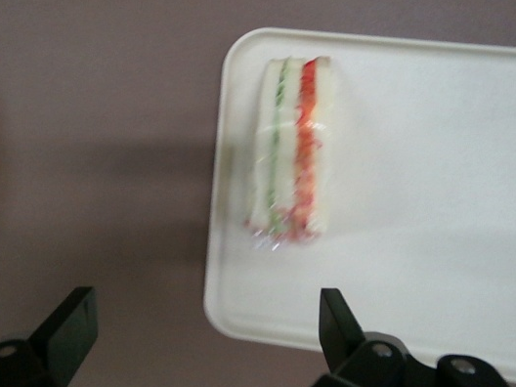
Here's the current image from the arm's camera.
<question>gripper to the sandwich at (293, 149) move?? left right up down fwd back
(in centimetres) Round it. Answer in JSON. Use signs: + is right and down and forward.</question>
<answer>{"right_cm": 5, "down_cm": -5, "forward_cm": 12}</answer>
